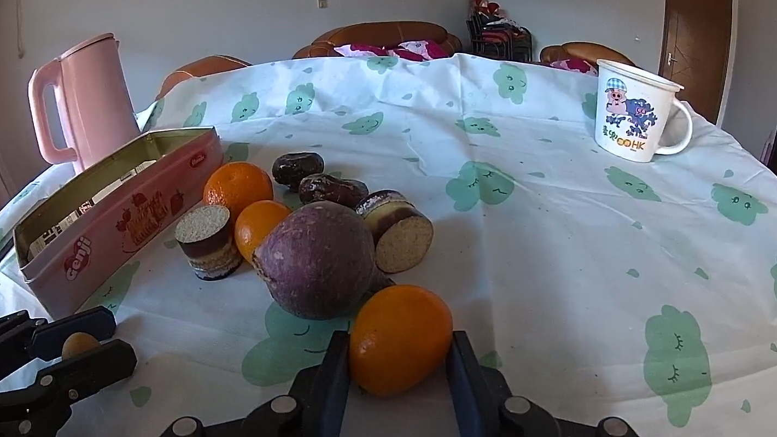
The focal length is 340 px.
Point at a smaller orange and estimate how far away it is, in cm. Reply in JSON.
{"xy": [260, 216], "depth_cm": 16.0}
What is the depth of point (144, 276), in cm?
16.8
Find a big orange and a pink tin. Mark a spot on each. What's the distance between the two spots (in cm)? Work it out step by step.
Big orange: pixel (403, 330), depth ~ 10.5 cm
Pink tin: pixel (114, 207), depth ~ 16.8 cm
Gap in the image plane ~ 20.3 cm
Depth gap = 16.8 - 10.5 = 6.3 cm
Straight-line distance = sqrt(gap in the image plane**2 + depth gap**2) = sqrt(20.3**2 + 6.3**2) = 21.3 cm
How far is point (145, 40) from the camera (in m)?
1.454
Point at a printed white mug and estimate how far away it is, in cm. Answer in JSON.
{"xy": [637, 100], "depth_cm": 24.5}
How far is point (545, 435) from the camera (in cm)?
6.3
